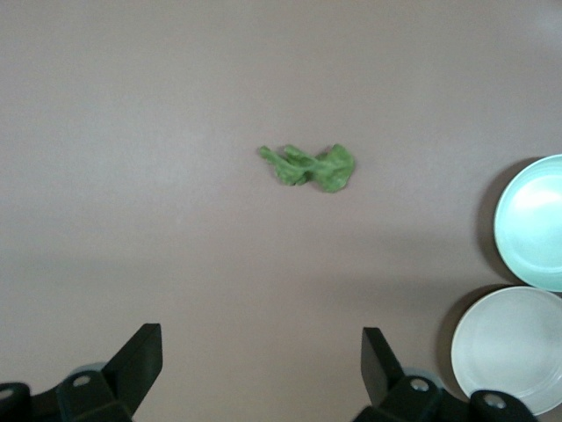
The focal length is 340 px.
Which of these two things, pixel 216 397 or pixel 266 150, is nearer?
pixel 266 150

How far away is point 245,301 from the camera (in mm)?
516

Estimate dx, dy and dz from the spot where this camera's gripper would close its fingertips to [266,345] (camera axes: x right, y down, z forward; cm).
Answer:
(-1.6, 13.7, 35.5)

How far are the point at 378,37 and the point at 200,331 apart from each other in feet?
1.677

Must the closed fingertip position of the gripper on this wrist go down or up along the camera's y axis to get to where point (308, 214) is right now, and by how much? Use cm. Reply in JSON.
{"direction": "up", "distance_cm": 6.3}

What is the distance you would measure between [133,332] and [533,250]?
61.7 centimetres

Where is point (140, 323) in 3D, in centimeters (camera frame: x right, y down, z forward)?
(-22.0, 16.7, 51.8)

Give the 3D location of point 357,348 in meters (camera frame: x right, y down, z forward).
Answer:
(0.114, 0.205, 0.520)

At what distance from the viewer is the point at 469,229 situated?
1.670 feet

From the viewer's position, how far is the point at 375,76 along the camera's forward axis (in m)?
0.495

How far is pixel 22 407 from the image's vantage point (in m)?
0.099

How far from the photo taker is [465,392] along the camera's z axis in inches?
19.68

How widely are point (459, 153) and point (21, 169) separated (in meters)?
0.653

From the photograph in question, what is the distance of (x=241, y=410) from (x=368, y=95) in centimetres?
51.5

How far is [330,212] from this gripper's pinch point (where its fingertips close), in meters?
0.359

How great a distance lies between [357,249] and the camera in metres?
0.511

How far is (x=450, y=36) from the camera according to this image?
49.2 centimetres

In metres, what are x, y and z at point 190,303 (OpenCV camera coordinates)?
(-0.142, 0.135, 0.516)

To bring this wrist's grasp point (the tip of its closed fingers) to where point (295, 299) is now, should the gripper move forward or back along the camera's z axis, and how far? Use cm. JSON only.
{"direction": "forward", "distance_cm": 35.1}

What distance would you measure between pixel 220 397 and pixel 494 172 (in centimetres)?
53.9

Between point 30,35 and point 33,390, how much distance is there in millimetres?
534

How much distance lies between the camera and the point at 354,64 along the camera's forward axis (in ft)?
1.622

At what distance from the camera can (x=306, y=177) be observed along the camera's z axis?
498 millimetres
